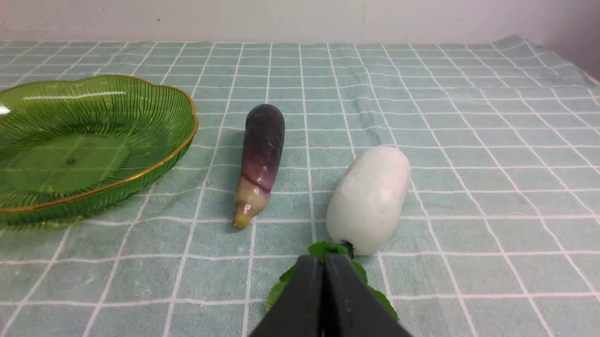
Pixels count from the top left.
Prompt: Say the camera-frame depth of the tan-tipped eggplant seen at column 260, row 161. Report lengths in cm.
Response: Close to 37.0 centimetres.

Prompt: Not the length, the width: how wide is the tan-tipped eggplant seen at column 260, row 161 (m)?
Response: Best guess: 0.033 metres.

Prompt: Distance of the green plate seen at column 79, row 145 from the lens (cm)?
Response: It's roughly 44.2 centimetres from the lens.

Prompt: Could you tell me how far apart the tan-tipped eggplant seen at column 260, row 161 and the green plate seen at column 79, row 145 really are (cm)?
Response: Just about 20.9 centimetres.

